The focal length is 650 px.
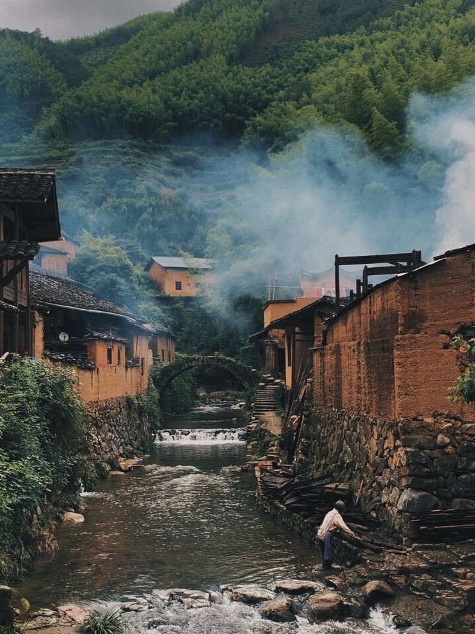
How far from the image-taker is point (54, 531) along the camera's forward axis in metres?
14.9

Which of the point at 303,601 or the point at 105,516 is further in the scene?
the point at 105,516

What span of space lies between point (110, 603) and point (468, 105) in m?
40.0

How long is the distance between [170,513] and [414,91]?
1558 inches

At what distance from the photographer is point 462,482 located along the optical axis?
1177cm

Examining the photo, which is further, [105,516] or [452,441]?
[105,516]

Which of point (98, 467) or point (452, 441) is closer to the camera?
point (452, 441)

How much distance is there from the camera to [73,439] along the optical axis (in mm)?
16881

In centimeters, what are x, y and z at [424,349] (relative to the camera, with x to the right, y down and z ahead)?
(346, 61, 1208)

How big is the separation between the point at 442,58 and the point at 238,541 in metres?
46.4

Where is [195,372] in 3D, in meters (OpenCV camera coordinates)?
(-3.64, 4.78, 55.55)

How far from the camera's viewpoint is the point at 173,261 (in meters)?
64.9

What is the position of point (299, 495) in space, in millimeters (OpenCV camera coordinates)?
(1526, 4392, 15963)

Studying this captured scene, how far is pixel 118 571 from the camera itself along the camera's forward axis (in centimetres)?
1275

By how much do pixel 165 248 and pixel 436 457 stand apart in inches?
2580

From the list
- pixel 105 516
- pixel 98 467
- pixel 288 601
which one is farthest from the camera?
pixel 98 467

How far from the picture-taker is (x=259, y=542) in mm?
14744

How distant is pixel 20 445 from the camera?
1230cm

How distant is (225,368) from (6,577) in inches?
1311

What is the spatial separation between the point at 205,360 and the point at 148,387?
267 inches

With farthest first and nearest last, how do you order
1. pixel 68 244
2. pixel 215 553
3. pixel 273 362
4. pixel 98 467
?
pixel 68 244 > pixel 273 362 > pixel 98 467 > pixel 215 553

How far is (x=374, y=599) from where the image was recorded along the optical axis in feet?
35.0

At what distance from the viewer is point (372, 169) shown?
155 feet
